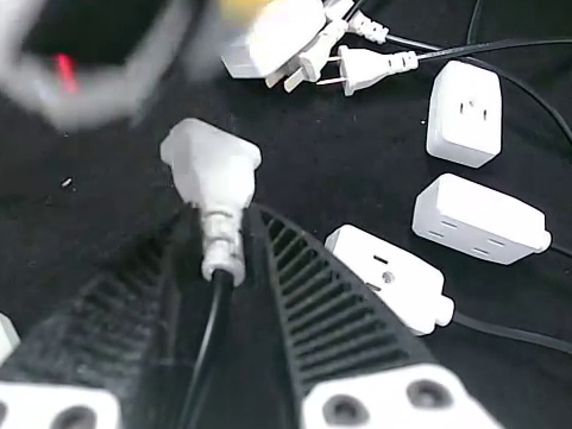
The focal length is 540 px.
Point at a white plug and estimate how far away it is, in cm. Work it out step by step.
Location: (463, 215)
Edges: (471, 254), (494, 192)
Size in pixels = sqrt((494 - 471)^2 + (254 - 192)^2) = 66 px
Real size: about 3.0 cm
Distance from the camera = focal length * real size / size in pixels = 540 * 3.0 / 66 = 24.5 cm
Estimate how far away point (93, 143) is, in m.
0.24
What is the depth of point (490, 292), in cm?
24.3
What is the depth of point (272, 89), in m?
0.27
